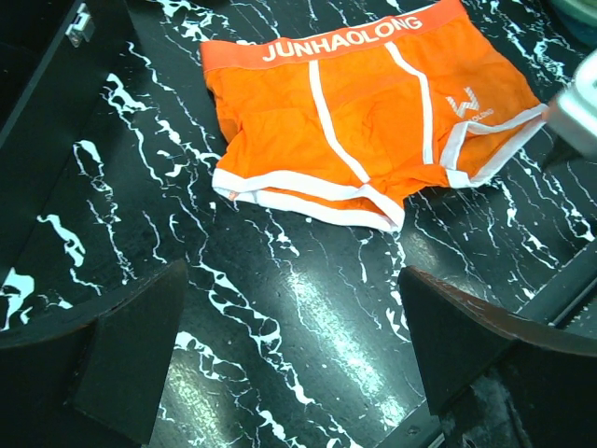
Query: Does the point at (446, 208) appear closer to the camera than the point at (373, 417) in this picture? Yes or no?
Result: no
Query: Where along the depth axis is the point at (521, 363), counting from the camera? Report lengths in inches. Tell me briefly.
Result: Approximately 2.7in.
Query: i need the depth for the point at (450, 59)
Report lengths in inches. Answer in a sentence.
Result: It's 16.0in away.
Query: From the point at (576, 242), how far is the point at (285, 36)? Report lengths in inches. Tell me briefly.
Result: Close to 15.2in.
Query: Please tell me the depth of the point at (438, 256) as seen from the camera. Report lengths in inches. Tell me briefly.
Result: Around 14.2in.
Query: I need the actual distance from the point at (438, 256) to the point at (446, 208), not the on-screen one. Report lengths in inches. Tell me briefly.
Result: Straight line: 2.0in.
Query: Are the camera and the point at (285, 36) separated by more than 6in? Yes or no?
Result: yes
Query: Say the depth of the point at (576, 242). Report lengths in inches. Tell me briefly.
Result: 15.4in or so.
